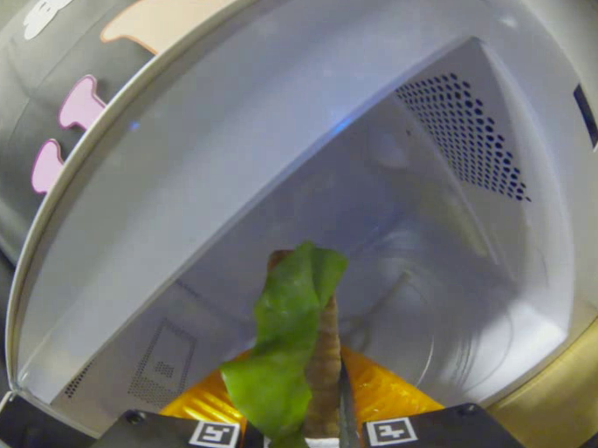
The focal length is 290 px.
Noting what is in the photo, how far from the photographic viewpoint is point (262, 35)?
0.051m

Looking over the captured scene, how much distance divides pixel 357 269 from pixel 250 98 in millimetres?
250

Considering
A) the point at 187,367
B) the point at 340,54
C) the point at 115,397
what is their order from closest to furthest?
the point at 340,54 < the point at 115,397 < the point at 187,367

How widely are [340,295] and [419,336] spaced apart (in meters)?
0.102

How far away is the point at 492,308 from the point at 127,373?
0.942 feet

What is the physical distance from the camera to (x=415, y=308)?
0.206 m

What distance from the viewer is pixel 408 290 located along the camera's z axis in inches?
8.84

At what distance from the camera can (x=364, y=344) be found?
21.1 centimetres

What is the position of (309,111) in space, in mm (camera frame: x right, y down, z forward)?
(2, -28, 58)

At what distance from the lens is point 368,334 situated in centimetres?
21.7

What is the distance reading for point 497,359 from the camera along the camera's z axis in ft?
0.412

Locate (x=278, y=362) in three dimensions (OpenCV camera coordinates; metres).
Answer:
(-0.007, 0.052, 0.083)

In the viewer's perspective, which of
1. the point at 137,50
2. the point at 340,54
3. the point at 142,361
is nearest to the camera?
the point at 340,54

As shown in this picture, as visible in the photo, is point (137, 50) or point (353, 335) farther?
point (137, 50)

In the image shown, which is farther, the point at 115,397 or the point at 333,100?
the point at 115,397

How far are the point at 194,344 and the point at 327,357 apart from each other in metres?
0.212

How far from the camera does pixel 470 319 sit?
0.540ft

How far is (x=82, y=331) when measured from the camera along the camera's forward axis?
79 mm

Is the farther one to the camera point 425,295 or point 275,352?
point 425,295

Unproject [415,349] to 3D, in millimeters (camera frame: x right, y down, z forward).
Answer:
(86, 106, 176)

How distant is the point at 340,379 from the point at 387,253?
189 millimetres

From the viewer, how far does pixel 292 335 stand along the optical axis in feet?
0.307

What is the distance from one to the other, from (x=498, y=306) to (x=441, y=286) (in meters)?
0.056
